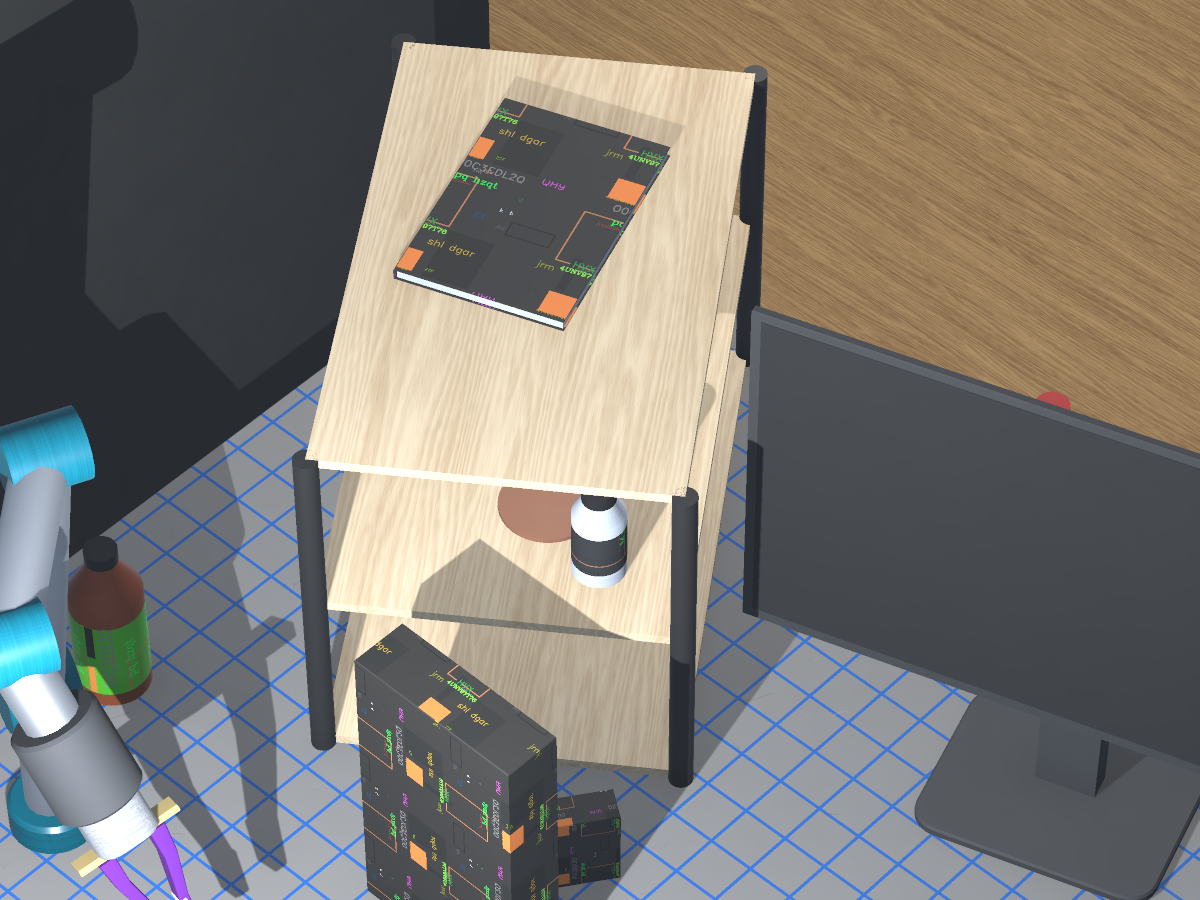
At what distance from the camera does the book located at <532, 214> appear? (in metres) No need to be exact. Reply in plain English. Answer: That's 4.3m.
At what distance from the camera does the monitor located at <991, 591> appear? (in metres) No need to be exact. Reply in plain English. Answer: That's 4.2m.
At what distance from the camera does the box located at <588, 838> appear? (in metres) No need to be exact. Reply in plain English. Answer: That's 4.2m.
